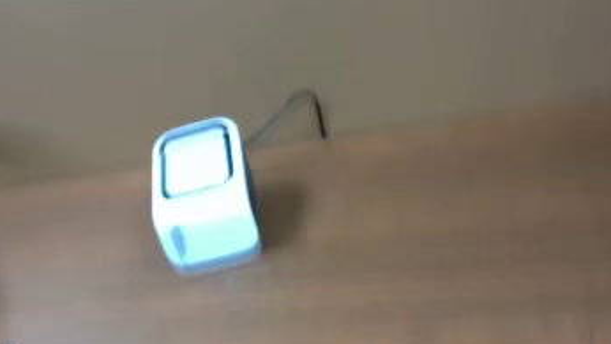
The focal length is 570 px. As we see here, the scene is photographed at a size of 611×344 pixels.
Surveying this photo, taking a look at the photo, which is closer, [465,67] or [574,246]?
[574,246]

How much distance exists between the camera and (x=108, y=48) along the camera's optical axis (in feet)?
2.094

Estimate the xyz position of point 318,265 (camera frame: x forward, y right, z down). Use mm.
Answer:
(493, 11, 80)

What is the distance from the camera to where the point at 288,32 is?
0.598m

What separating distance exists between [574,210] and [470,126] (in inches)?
6.91

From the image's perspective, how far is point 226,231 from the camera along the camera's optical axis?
50.9cm

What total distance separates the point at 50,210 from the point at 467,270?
0.519m

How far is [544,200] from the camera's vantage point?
0.489 m

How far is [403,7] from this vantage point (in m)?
0.566

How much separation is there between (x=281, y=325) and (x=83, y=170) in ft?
1.386

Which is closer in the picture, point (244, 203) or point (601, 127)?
point (244, 203)

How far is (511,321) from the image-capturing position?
392 mm

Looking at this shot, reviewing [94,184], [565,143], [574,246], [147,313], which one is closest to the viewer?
[574,246]

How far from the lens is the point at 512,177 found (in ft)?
1.725

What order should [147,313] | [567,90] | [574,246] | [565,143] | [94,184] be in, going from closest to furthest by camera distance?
[574,246] < [147,313] < [565,143] < [567,90] < [94,184]

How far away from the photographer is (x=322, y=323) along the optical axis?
1.432 feet

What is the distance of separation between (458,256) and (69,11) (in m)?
0.476

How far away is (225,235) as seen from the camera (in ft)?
1.675

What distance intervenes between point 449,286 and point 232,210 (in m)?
0.193

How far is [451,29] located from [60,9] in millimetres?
415

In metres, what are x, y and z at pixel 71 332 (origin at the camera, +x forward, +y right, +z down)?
(0.502, -0.207, 0.142)

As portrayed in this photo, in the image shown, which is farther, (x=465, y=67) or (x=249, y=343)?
(x=465, y=67)

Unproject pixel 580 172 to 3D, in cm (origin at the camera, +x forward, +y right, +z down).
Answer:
(50.9, 24.4, 0.0)
